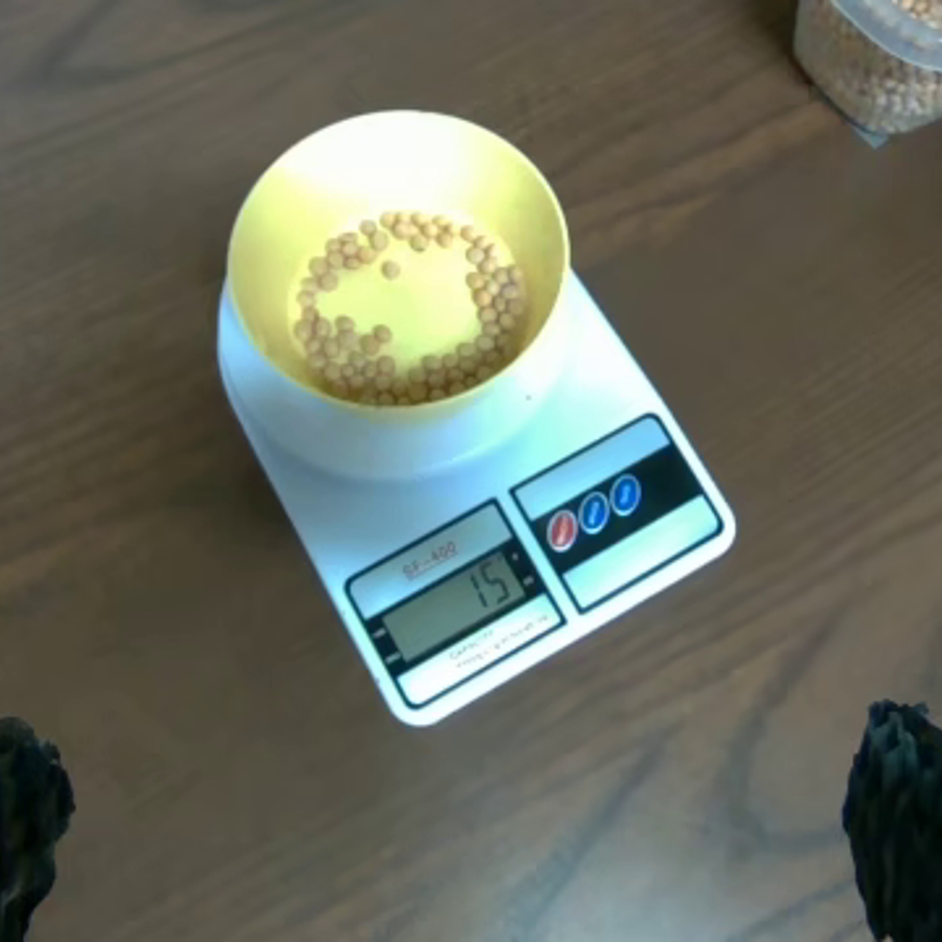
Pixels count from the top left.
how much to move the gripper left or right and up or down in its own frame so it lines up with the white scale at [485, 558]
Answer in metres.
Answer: right: 0.010 and down: 0.102
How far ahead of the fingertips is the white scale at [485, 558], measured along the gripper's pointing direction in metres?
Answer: 0.208
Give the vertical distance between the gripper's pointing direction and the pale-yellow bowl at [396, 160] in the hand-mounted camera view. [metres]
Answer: up: 0.036
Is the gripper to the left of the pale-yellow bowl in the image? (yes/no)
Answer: no
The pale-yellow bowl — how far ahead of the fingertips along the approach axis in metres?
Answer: 0.277
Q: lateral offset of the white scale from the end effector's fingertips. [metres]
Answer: right: 0.010
